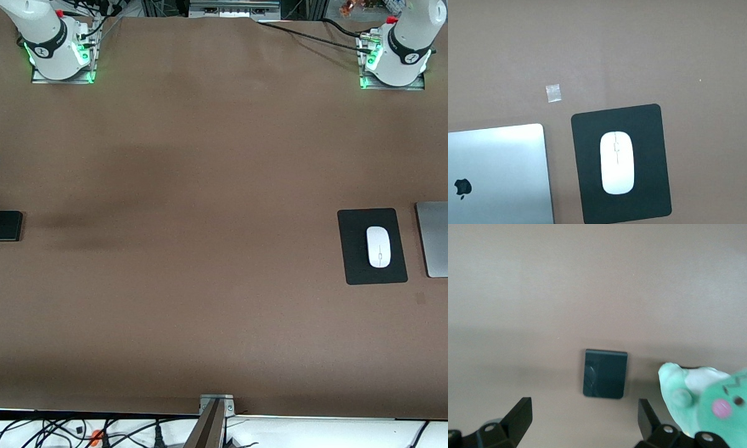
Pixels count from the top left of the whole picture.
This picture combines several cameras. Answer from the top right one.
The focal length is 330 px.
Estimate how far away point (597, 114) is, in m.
0.60
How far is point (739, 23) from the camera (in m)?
0.59
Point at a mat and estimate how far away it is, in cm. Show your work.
Position in the image: (651, 198)
Edges: (615, 109), (629, 221)
Size in the image = √((629 - 615)² + (221 - 109)²) = 113 px
Real size ≈ 20.8 cm
Distance = focal length · real size / size in the image = 330 · 20.8 / 113 = 60.7 cm
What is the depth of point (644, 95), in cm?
59.5
